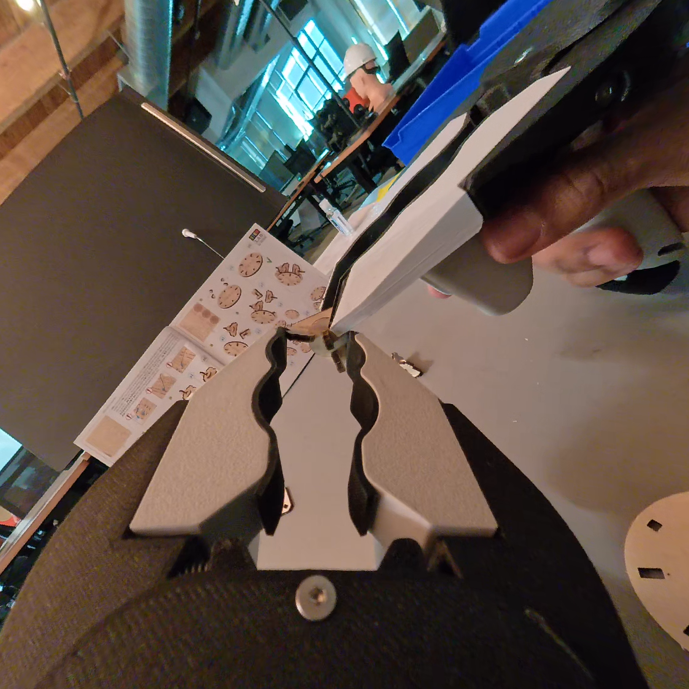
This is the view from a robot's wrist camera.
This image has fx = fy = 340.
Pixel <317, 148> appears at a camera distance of 429.4 centimeters.
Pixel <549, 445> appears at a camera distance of 16.7 centimeters.
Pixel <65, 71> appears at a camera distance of 314.8 centimeters.
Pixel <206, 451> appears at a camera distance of 7.5 centimeters.
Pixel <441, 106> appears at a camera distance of 38.4 centimeters.
